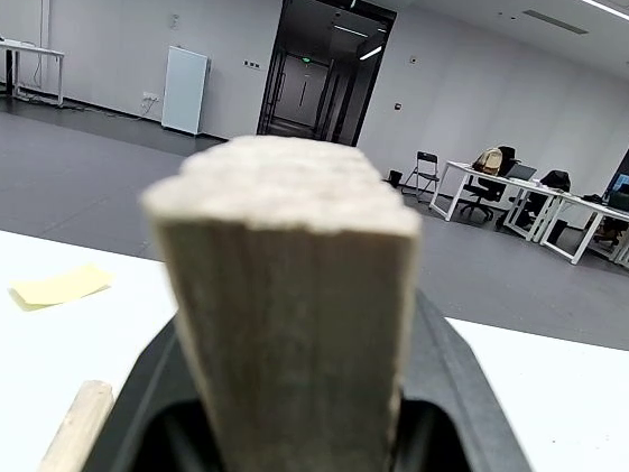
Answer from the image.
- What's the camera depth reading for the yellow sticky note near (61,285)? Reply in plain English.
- The yellow sticky note near (61,285) sits about 36.2 centimetres away.
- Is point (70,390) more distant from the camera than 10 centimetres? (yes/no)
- Yes.
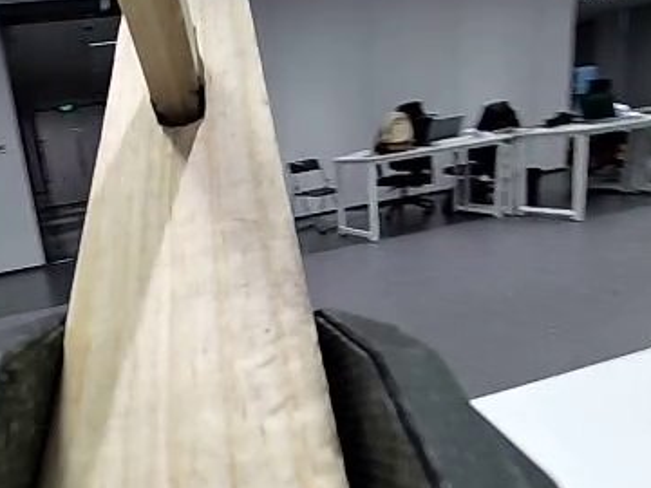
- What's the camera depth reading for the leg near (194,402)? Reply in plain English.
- The leg near (194,402) sits about 7.5 centimetres away.
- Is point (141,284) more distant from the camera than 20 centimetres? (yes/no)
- No.
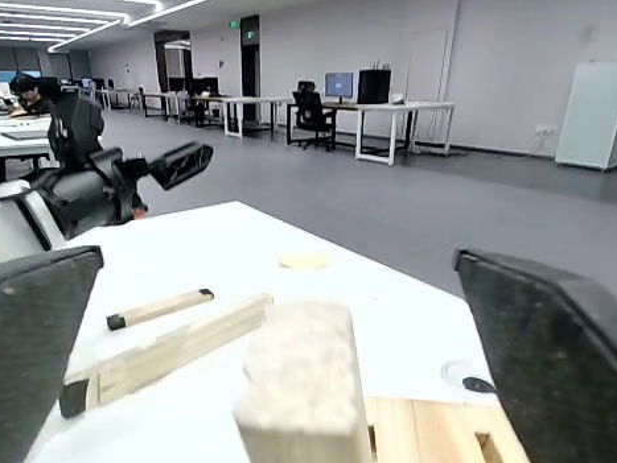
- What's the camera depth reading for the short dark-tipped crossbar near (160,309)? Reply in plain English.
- The short dark-tipped crossbar near (160,309) sits about 49.5 centimetres away.
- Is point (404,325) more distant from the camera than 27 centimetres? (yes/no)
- Yes.
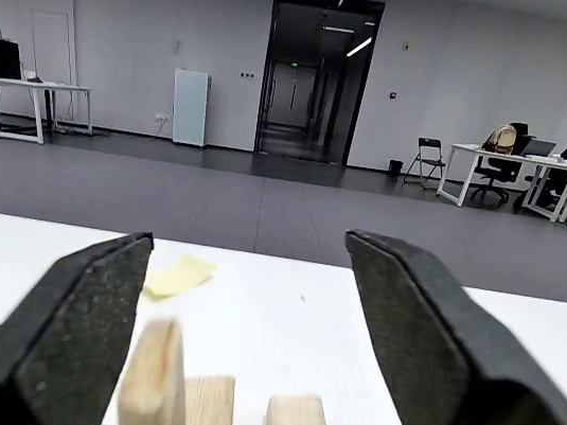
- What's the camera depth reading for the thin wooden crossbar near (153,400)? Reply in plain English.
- The thin wooden crossbar near (153,400) sits about 8.1 centimetres away.
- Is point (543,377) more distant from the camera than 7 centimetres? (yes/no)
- No.
